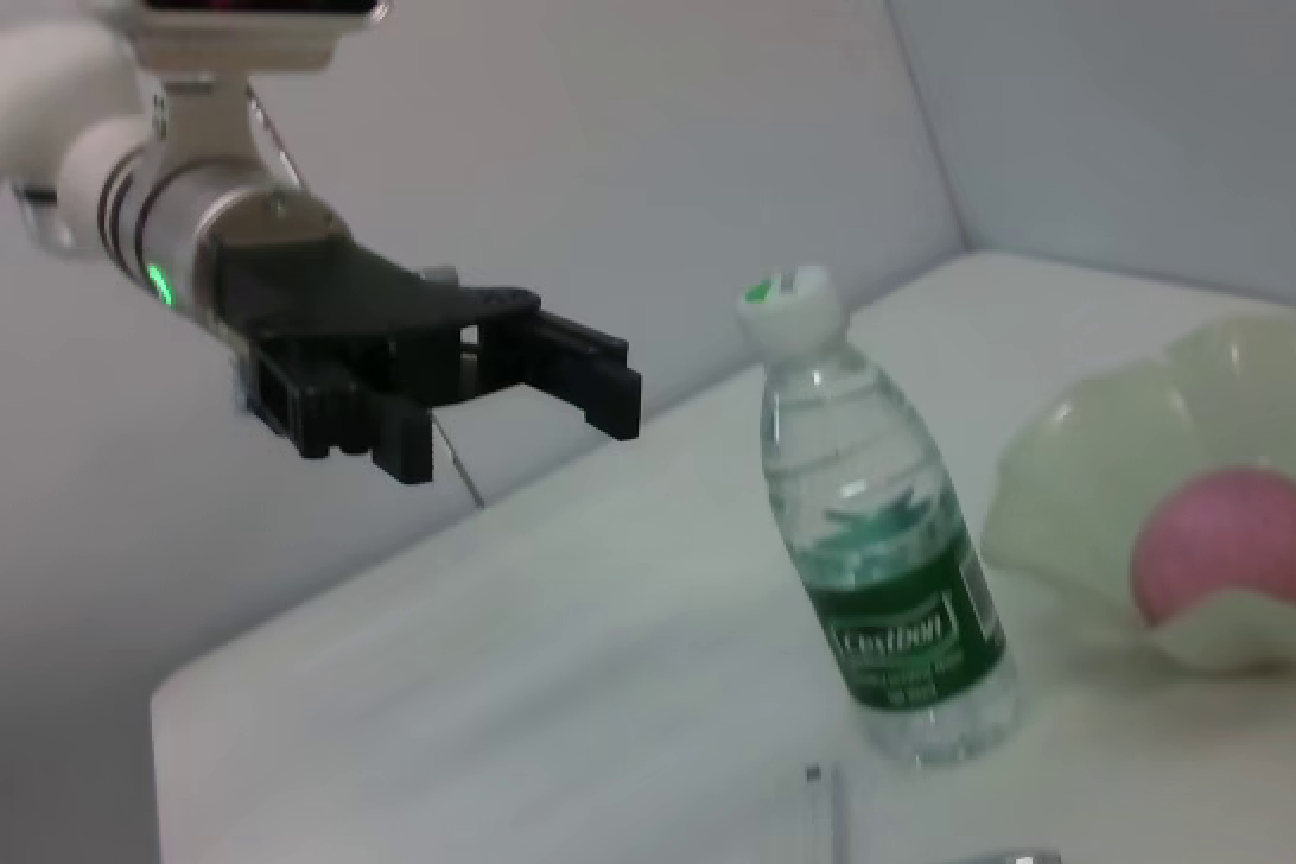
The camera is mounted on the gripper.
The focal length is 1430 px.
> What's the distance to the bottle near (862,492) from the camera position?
approximately 45.6 cm
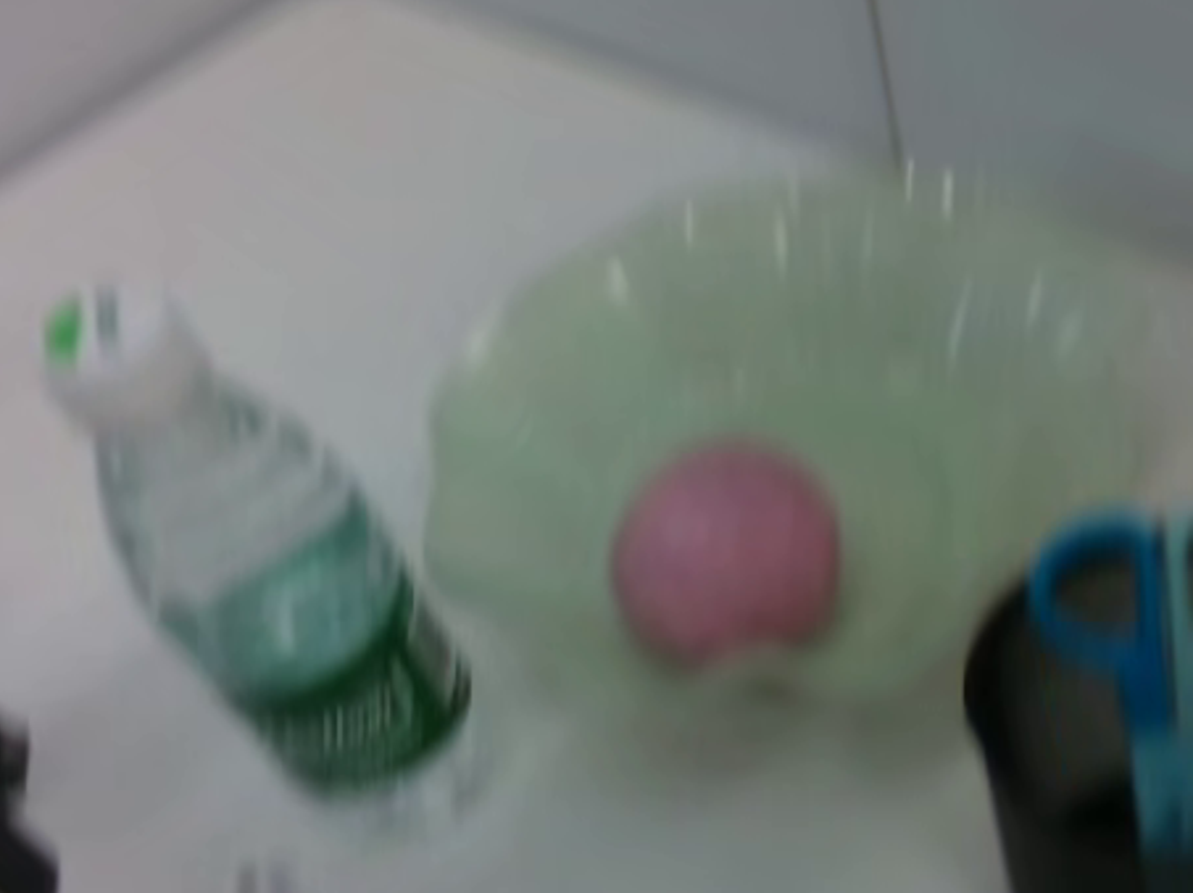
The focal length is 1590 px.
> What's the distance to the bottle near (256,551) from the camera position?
approximately 37.4 cm
